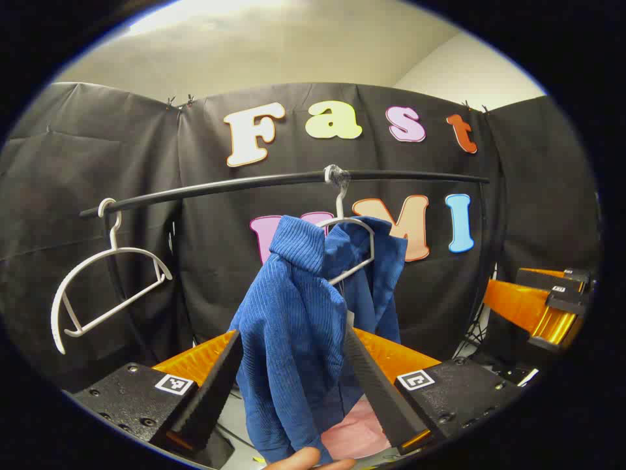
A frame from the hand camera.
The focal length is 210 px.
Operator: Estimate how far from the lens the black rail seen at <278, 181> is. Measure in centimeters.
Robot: ~27.3 centimeters
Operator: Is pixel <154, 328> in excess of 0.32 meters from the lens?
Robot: yes
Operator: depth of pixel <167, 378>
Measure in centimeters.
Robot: ~5.1 centimeters
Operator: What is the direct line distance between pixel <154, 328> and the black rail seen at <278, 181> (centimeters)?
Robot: ~68.2 centimeters
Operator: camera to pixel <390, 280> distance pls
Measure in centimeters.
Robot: ~37.2 centimeters
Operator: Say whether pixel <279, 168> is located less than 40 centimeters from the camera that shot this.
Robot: no
